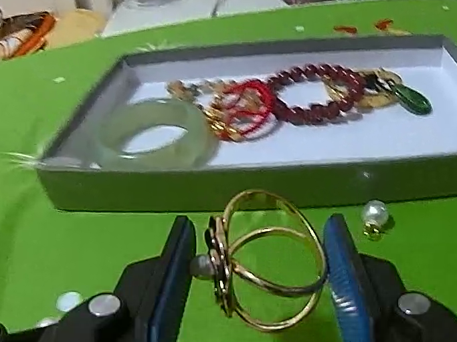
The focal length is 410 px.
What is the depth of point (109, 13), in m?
1.344
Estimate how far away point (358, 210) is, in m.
0.215
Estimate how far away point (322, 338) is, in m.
0.154
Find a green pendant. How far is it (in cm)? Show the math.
Position in the image: (412, 101)
Opposite edges: (391, 90), (431, 110)
Apparent size = √((431 - 391)² + (110 - 90)²) = 45 px
True size ≈ 3.3 cm
Distance = focal length · true size / apparent size = 410 · 3.3 / 45 = 30.1 cm
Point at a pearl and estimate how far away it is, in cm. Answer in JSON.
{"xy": [375, 212], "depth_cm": 20.0}
